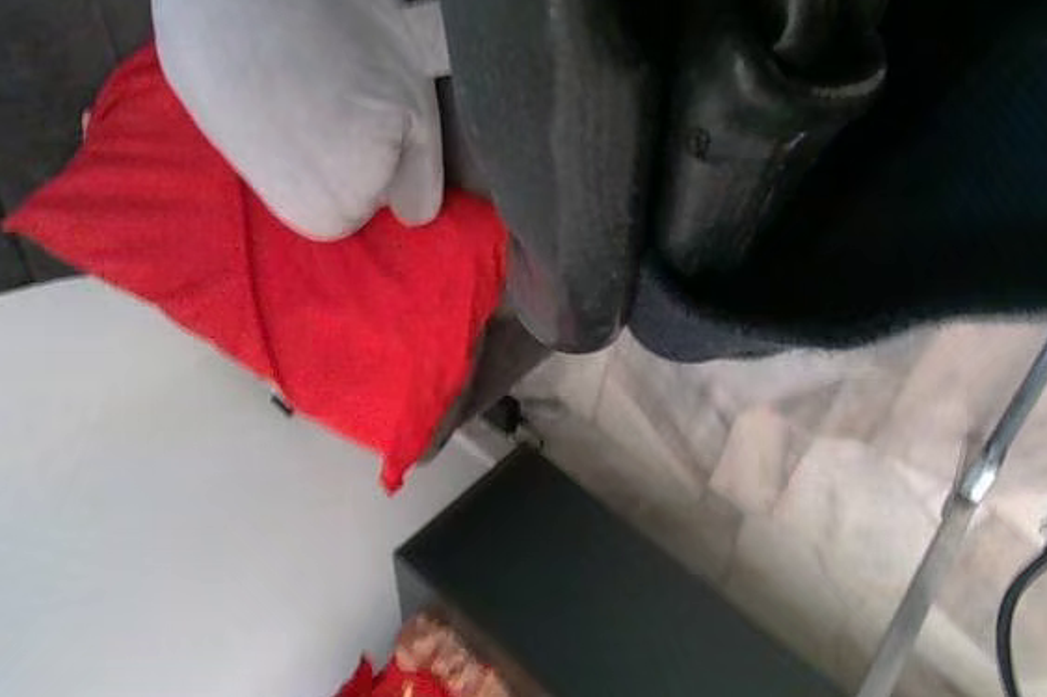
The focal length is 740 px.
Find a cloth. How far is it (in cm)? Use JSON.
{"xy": [363, 324], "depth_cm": 75.9}
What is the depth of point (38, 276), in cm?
99.2
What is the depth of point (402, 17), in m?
0.60
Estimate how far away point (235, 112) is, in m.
0.59
